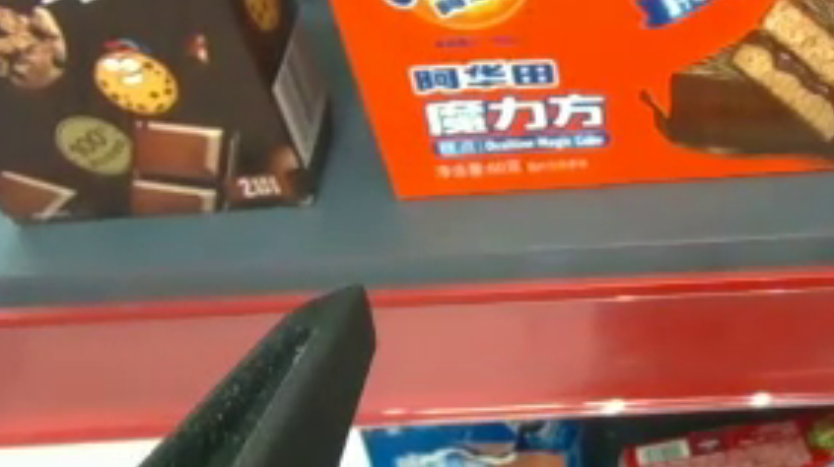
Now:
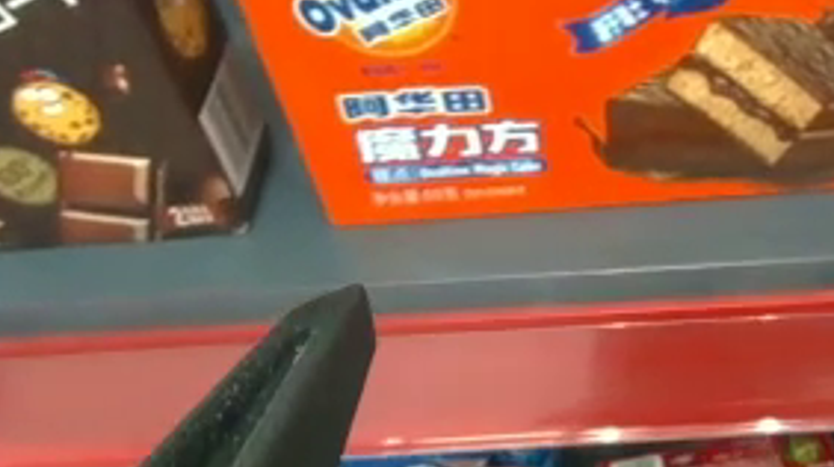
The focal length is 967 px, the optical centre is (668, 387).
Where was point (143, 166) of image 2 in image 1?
[215, 137]
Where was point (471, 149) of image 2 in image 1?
[537, 122]
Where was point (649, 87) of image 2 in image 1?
[714, 62]
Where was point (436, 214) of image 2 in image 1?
[498, 187]
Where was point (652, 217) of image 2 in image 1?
[710, 191]
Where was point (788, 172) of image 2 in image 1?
out of view
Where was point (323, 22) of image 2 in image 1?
out of view
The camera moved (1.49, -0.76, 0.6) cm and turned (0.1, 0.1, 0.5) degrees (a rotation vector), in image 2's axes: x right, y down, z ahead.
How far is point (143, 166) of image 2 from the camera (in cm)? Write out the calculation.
Same point in image 1: (215, 137)
Lens distortion: small
With the camera's turn undone = (215, 137) rotated by (-0.1, -0.1, -0.5) degrees = (211, 143)
Disparity in x = 211 - 143 = 68 px
Pixels from centre = 211 - 668 = -457 px
Depth = (focal length * move right - pixels from centre * move ahead) / disparity = (967 * 1.49 - (-457) * 0.6) / 68 = (1440.83 - (-274.2)) / 68 = 1715.03 / 68 = 25.2 cm
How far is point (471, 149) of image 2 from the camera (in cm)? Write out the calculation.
Same point in image 1: (537, 122)
Lens distortion: small
With the camera's turn undone = (537, 122) rotated by (-0.1, -0.1, -0.5) degrees = (533, 125)
Disparity in x = 533 - 471 = 62 px
Pixels from centre = 533 - 668 = -135 px
Depth = (focal length * move right - pixels from centre * move ahead) / disparity = (967 * 1.49 - (-135) * 0.6) / 62 = (1440.83 - (-81)) / 62 = 1521.83 / 62 = 24.5 cm
